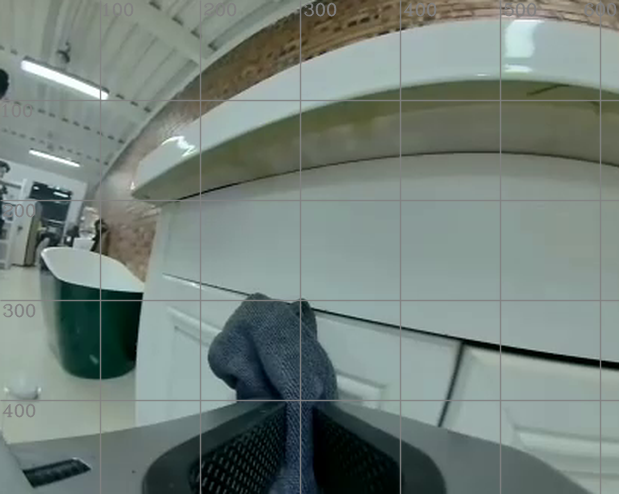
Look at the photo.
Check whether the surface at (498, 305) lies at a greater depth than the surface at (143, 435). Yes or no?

Yes.

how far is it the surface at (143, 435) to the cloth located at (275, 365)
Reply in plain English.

The distance separating the surface at (143, 435) and the cloth located at (275, 365) is roughly 6.0 centimeters.

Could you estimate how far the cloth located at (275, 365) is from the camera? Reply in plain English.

The depth of the cloth located at (275, 365) is 9.4 centimeters.

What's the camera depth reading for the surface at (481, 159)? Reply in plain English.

The estimated depth of the surface at (481, 159) from the camera is 11.5 centimeters.

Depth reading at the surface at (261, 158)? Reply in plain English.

From the lens, the surface at (261, 158) is about 17.3 centimeters away.

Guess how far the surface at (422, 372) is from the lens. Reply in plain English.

The surface at (422, 372) has a depth from the camera of 10.7 centimeters.

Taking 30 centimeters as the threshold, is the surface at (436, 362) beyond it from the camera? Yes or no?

No.

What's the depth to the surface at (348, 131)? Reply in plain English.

From the lens, the surface at (348, 131) is about 13.3 centimeters away.

